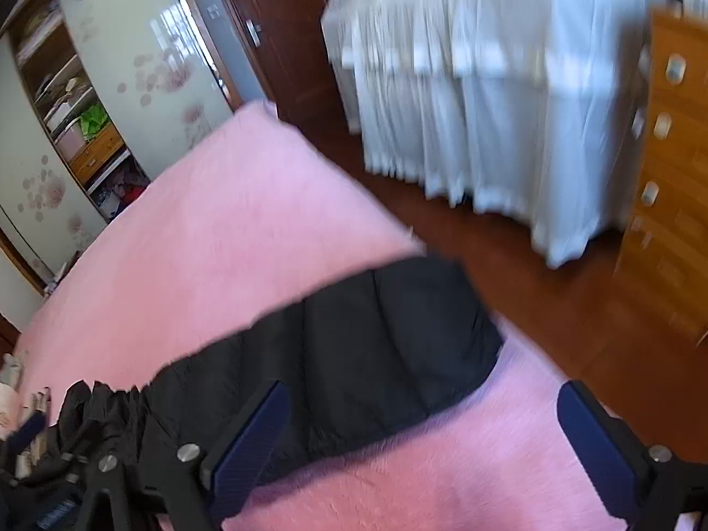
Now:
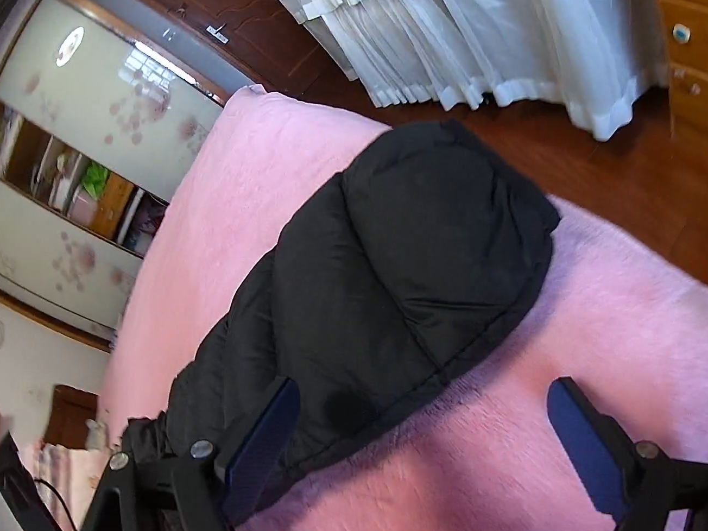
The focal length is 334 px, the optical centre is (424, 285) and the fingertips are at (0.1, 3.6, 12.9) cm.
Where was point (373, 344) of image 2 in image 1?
[391, 386]
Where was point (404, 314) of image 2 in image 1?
[410, 375]
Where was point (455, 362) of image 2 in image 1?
[435, 407]
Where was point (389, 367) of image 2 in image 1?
[398, 403]
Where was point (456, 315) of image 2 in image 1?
[441, 382]
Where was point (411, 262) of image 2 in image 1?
[420, 347]
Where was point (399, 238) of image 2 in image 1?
[415, 331]
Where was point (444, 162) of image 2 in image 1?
[451, 293]
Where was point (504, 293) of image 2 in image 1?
[469, 377]
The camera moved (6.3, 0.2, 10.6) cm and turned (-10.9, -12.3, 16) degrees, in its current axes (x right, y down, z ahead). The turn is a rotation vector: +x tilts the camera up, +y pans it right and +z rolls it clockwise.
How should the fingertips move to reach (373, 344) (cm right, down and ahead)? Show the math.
Match in image 1: (391, 386)
Lens distortion: small
Corrected for the turn = (391, 386) rotated by (10.9, 12.3, -16) degrees = (482, 316)
Shift in x = 482 - 373 = 109 px
Pixels from centre = 482 - 424 = 58 px
Depth = (focal length * move right - pixels from centre * move ahead) / shift = (334 * 6.3 - 58 * 10.6) / 109 = (2104.2 - 614.8) / 109 = 1489.4 / 109 = 13.7 cm
Right of the camera = (x - centre x) * depth / focal length = (373 - 424) * 13.7 / 334 = -2.1 cm
Down from the camera = (y - centre y) * depth / focal length = (344 - 285) * 13.7 / 334 = 2.4 cm
From the fingertips = (right, down, depth) - fingertips = (-2.1, 2.4, 13.7) - (0.1, 3.6, 12.9) = (-2.2, -1.2, 0.8) cm
Between the fingers? maybe
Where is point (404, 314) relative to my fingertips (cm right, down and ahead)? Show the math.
Match in image 1: (410, 375)
Lens distortion: small
Corrected for the turn = (410, 375) rotated by (10.9, 12.3, -16) degrees = (497, 302)
Shift in x = 497 - 404 = 93 px
Pixels from centre = 497 - 424 = 73 px
Depth = (focal length * move right - pixels from centre * move ahead) / shift = (334 * 6.3 - 73 * 10.6) / 93 = (2104.2 - 773.8) / 93 = 1330.4 / 93 = 14.3 cm
Right of the camera = (x - centre x) * depth / focal length = (404 - 424) * 14.3 / 334 = -0.9 cm
Down from the camera = (y - centre y) * depth / focal length = (314 - 285) * 14.3 / 334 = 1.2 cm
From the fingertips = (right, down, depth) - fingertips = (-0.9, 1.2, 14.3) - (0.1, 3.6, 12.9) = (-1.0, -2.4, 1.4) cm
Between the fingers? no
